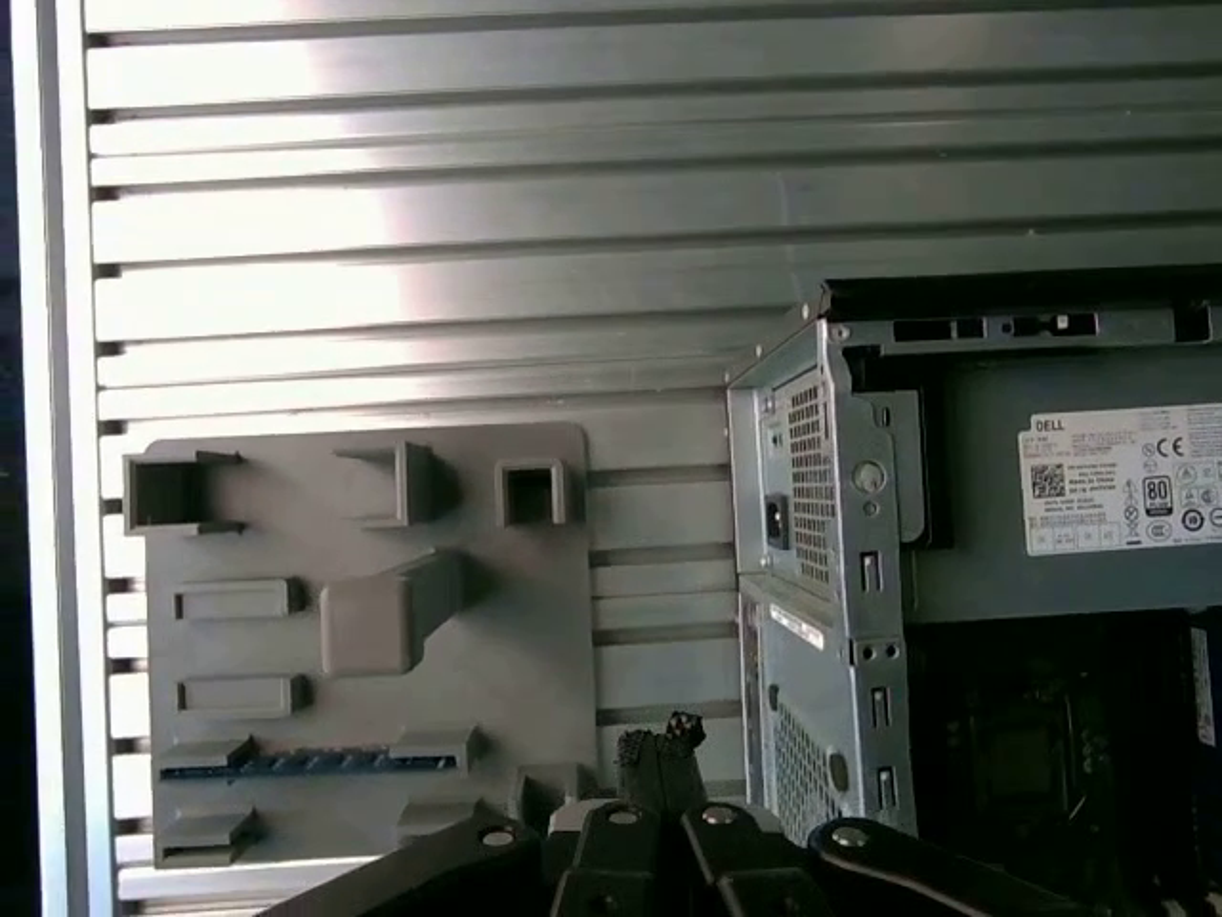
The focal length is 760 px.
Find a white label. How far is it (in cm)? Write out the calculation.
Position in the image: (1114, 478)
Opposite edges: (1118, 411), (1127, 549)
Apparent size = sqrt((1127 - 1118)^2 + (549 - 411)^2) = 138 px
Actual size: about 4.2 cm
Distance from the camera = focal length * actual size / apparent size = 760 * 4.2 / 138 = 23.1 cm
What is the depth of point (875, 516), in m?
0.213
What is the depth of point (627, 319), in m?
0.384
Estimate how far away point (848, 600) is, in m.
0.212
